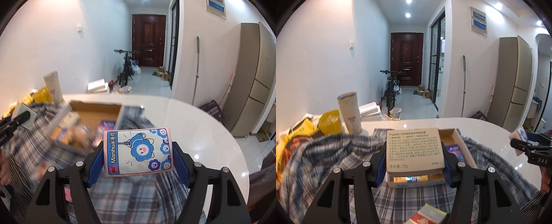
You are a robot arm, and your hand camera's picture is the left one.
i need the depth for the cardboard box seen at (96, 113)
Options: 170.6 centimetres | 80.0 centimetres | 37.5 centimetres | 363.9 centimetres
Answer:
37.5 centimetres
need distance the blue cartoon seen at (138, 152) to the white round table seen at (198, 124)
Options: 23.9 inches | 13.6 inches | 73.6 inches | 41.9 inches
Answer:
13.6 inches
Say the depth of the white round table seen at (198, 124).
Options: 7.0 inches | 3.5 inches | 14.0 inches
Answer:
14.0 inches
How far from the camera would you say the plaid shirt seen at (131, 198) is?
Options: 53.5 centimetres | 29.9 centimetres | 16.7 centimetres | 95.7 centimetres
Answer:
16.7 centimetres
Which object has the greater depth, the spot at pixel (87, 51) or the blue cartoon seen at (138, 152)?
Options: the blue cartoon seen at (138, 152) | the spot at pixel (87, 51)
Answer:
the spot at pixel (87, 51)
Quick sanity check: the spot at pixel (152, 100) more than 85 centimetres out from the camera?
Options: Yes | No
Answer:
No
